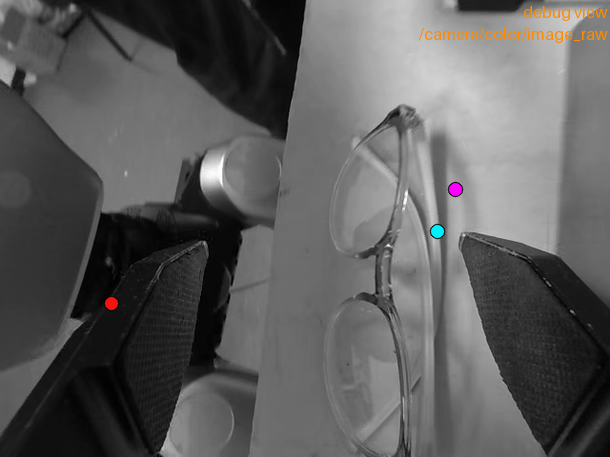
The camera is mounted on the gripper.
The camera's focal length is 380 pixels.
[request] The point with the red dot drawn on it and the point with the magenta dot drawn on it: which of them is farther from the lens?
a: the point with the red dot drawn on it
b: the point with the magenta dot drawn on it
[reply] b
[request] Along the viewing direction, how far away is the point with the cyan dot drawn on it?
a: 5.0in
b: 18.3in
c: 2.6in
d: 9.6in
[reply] a
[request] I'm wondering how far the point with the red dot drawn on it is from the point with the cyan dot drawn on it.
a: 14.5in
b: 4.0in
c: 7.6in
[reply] b
